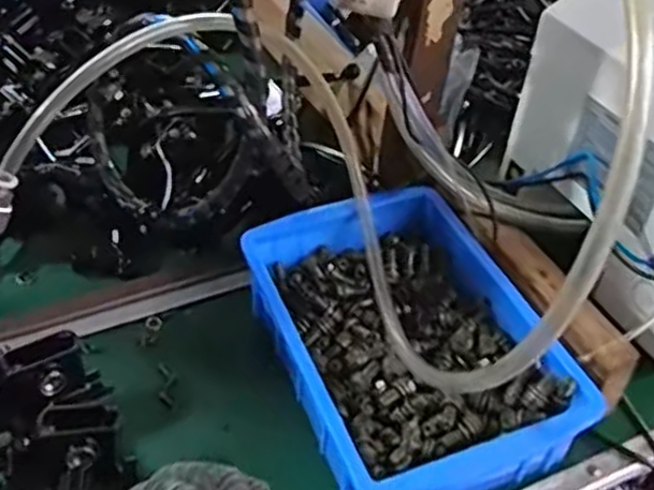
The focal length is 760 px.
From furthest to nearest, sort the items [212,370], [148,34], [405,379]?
[212,370], [405,379], [148,34]

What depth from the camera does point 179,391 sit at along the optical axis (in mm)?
593

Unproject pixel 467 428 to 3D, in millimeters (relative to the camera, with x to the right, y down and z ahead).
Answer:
(93, 120, 531)

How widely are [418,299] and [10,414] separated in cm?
31.5

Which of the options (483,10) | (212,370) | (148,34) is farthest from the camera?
(483,10)

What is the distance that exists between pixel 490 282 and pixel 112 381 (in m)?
0.302

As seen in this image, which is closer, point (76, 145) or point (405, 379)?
point (405, 379)

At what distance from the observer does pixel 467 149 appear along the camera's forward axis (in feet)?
2.695

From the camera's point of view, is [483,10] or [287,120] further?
[483,10]

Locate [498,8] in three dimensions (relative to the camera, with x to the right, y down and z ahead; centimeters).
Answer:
(22.8, -31.6, 98.5)

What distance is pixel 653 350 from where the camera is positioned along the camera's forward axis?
618mm

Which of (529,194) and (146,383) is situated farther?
(529,194)

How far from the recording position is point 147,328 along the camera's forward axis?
0.625 meters

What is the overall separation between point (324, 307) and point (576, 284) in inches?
10.46

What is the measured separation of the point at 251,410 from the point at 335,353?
0.081 meters

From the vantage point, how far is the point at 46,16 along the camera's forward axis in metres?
0.881

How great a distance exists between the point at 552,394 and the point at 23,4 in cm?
73.2

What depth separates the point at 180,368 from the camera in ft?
1.995

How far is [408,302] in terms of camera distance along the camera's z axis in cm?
63.6

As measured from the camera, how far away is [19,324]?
614 mm

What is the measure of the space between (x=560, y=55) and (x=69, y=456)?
471 mm

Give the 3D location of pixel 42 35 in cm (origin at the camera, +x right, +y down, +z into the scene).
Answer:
(-35.0, -25.6, 88.7)

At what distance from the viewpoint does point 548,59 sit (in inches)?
24.55
